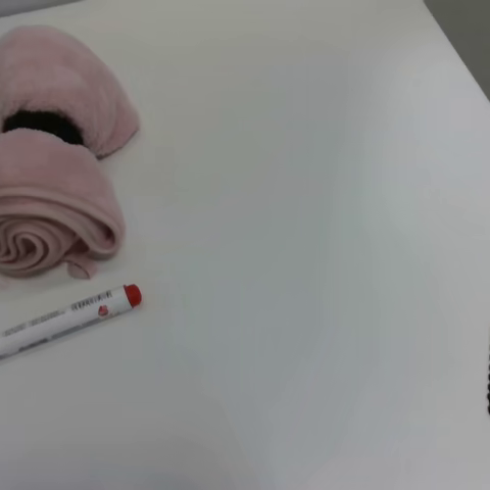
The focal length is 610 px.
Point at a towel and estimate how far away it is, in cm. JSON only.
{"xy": [39, 208], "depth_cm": 37.8}
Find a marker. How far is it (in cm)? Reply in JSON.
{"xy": [89, 311], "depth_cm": 39.2}
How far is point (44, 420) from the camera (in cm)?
36.3
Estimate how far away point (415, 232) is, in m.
0.432
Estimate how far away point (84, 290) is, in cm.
42.0
